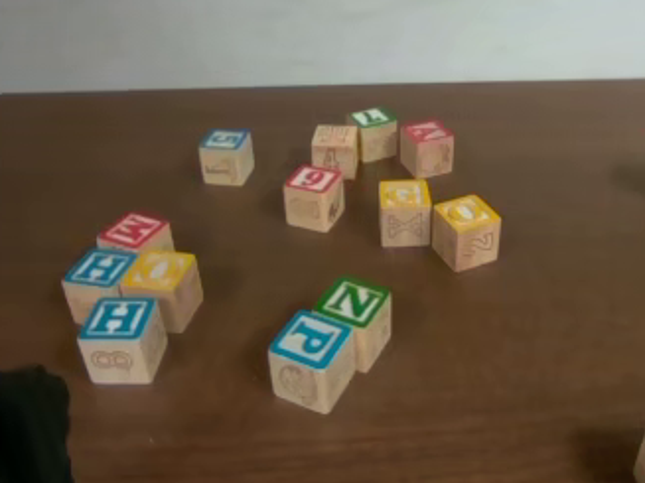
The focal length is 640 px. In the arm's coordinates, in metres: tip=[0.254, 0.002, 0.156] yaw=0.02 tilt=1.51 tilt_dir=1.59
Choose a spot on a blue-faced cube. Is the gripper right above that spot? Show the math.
Blue-faced cube: at (125, 334)
Where the gripper would land: below the picture
Gap right in the picture ≈ -0.120 m
Gap up in the picture ≈ 0.154 m
Picture right, in the arm's axes = (cos(yaw), sin(yaw)) = (cos(0.02), sin(0.02)) = (1.000, 0.020)
Picture up, in the arm's axes = (-sin(yaw), cos(yaw)) = (-0.020, 1.000)
Move = gap right × picture right + gap up × picture up = -0.120 × (1.000, 0.020) + 0.154 × (-0.020, 1.000) = (-0.123, 0.152) m
New position = tip + move = (0.254, 0.002) + (-0.123, 0.152) = (0.131, 0.154) m
Distance to move = √((-0.123)² + 0.152²) = 0.196 m
Lined up (within 0.02 m)? 0.196 ≥ 0.02, so no
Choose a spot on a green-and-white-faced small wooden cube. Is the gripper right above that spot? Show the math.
Green-and-white-faced small wooden cube: at (356, 302)
Where the gripper would land: below the picture
Gap right in the picture ≈ -0.012 m
Gap up in the picture ≈ 0.175 m
Picture right, in the arm's axes = (cos(yaw), sin(yaw)) = (cos(0.02), sin(0.02)) = (1.000, 0.020)
Picture up, in the arm's axes = (-sin(yaw), cos(yaw)) = (-0.020, 1.000)
Move = gap right × picture right + gap up × picture up = -0.012 × (1.000, 0.020) + 0.175 × (-0.020, 1.000) = (-0.015, 0.175) m
New position = tip + move = (0.254, 0.002) + (-0.015, 0.175) = (0.239, 0.177) m
Distance to move = √((-0.015)² + 0.175²) = 0.176 m
Lined up (within 0.02 m)? 0.176 ≥ 0.02, so no
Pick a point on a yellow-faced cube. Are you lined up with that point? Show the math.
Yellow-faced cube: at (466, 219)
Where the gripper would land: below the picture
Gap right in the picture ≈ 0.050 m
Gap up in the picture ≈ 0.248 m
Picture right, in the arm's axes = (cos(yaw), sin(yaw)) = (cos(0.02), sin(0.02)) = (1.000, 0.020)
Picture up, in the arm's axes = (-sin(yaw), cos(yaw)) = (-0.020, 1.000)
Move = gap right × picture right + gap up × picture up = 0.050 × (1.000, 0.020) + 0.248 × (-0.020, 1.000) = (0.045, 0.249) m
New position = tip + move = (0.254, 0.002) + (0.045, 0.249) = (0.299, 0.251) m
Distance to move = √(0.045² + 0.249²) = 0.253 m
Lined up (within 0.02 m)? 0.253 ≥ 0.02, so no
